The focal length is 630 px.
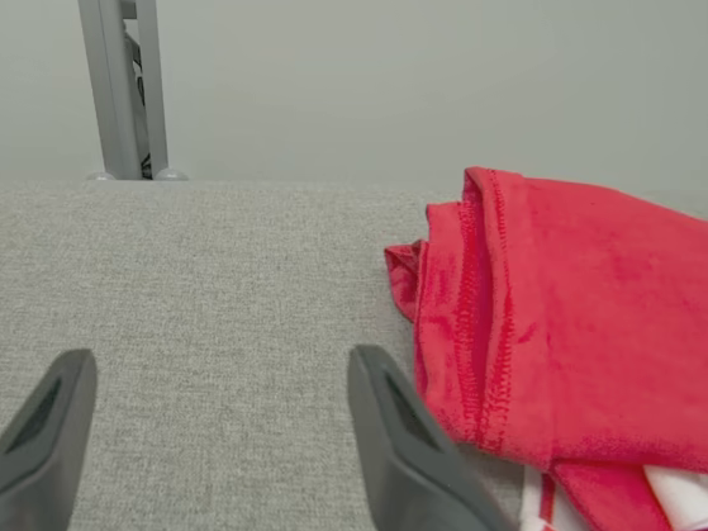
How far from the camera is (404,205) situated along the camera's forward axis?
1.045 ft

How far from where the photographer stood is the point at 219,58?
580 mm

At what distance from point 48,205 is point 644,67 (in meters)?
0.553

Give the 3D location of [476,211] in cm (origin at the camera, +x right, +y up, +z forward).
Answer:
(4.2, 1.9, 24.1)

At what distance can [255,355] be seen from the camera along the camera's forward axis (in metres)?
0.206

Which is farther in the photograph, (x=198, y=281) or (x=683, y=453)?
(x=198, y=281)

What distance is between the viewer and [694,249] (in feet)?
0.775

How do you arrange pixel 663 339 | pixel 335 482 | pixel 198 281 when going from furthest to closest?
pixel 198 281 > pixel 663 339 > pixel 335 482

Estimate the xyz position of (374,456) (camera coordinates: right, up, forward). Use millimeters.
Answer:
(3, -28, 93)

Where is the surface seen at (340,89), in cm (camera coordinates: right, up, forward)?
(-1.6, 16.5, 61.2)

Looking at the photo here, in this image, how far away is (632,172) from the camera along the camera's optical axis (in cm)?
69.8

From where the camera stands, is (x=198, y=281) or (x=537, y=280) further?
(x=198, y=281)

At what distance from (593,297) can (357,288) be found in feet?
0.260

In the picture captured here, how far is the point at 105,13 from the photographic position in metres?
0.542

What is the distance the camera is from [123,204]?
300 millimetres

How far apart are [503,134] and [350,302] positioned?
46.4 centimetres

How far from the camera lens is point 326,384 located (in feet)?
0.651

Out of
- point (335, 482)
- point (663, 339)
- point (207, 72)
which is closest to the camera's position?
point (335, 482)

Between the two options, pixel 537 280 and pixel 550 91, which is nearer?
pixel 537 280

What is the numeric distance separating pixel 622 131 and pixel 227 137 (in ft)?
1.242

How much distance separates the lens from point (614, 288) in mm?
218

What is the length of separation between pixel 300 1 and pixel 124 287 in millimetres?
412

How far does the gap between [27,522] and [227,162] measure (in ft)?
1.940
